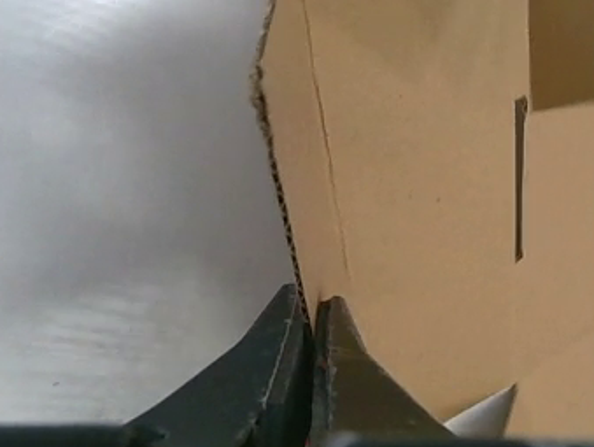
how far is the point at (63, 365) from the point at (482, 55) in real life Answer: Roughly 6 inches.
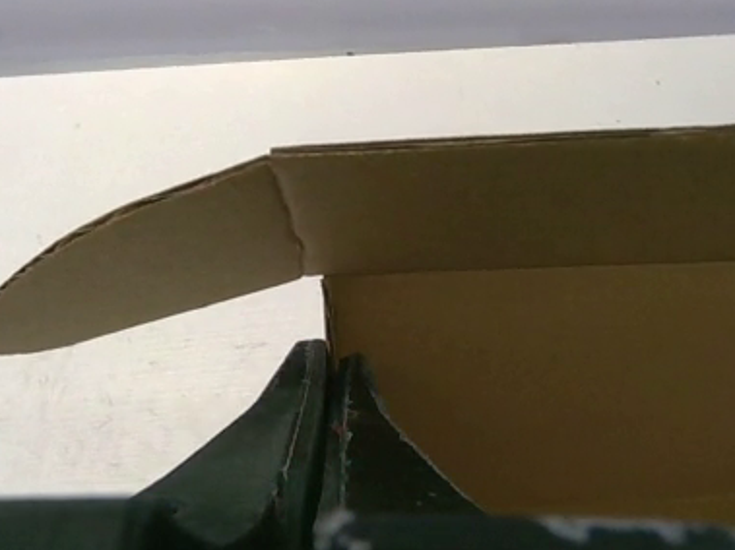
how far is the point at (82, 347) from the point at (49, 37) in real life Answer: Roughly 11 inches.
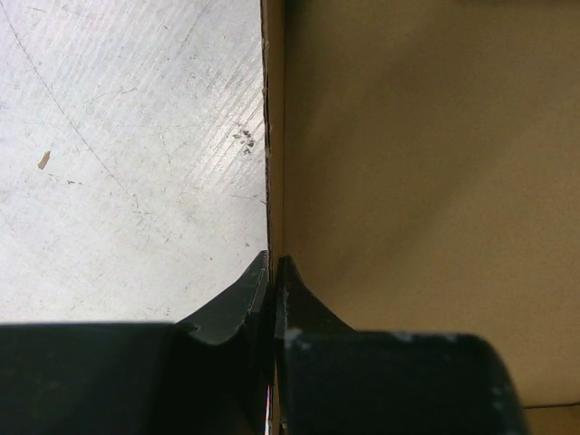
how far is the point at (508, 314) from the point at (459, 326) in real life Answer: Roughly 1 inch.
